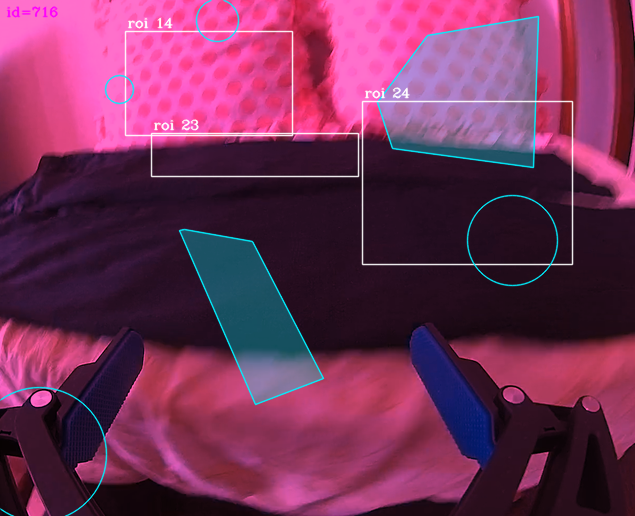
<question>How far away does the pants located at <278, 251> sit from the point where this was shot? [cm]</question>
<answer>23.5</answer>
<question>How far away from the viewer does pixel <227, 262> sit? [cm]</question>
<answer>22.8</answer>
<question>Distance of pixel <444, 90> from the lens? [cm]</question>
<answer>44.0</answer>
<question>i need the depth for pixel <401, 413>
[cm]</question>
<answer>13.3</answer>
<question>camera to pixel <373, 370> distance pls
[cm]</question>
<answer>15.4</answer>
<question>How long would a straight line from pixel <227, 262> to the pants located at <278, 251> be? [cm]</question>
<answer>3.8</answer>
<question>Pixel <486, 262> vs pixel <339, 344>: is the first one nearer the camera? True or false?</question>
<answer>False</answer>
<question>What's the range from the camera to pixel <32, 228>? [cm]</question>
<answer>28.9</answer>
